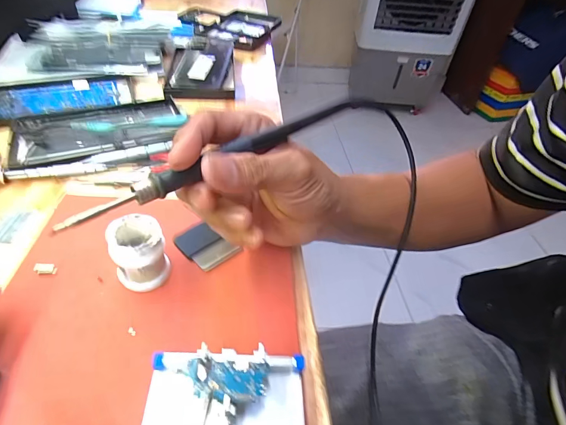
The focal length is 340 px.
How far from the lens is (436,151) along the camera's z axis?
2.049 metres

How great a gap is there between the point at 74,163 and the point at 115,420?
23.7 cm

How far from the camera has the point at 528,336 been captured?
357 mm

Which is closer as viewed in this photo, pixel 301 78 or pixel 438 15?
pixel 438 15

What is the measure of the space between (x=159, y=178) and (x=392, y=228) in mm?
198

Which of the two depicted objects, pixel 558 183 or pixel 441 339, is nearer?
pixel 558 183

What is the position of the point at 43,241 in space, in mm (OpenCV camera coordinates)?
(-179, 21, 240)

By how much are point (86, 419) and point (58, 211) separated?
0.567 ft

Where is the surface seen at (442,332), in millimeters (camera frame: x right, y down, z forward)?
(164, 124, 366)

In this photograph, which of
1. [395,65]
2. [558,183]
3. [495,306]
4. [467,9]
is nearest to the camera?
[558,183]

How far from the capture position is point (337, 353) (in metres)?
0.342

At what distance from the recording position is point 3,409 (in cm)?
16.4

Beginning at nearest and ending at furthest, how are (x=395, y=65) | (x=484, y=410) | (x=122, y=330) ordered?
1. (x=122, y=330)
2. (x=484, y=410)
3. (x=395, y=65)

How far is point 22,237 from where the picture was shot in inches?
9.89

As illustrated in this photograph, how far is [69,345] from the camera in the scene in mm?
190

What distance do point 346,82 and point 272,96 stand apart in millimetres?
1222

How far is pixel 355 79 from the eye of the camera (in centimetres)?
174.0

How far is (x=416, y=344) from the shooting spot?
1.162 ft

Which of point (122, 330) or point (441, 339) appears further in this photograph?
point (441, 339)

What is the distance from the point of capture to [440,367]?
341 mm

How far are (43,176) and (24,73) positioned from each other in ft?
0.730

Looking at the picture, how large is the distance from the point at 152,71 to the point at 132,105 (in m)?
0.101

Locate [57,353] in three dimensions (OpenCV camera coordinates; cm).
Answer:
(-13.0, 8.0, 18.5)
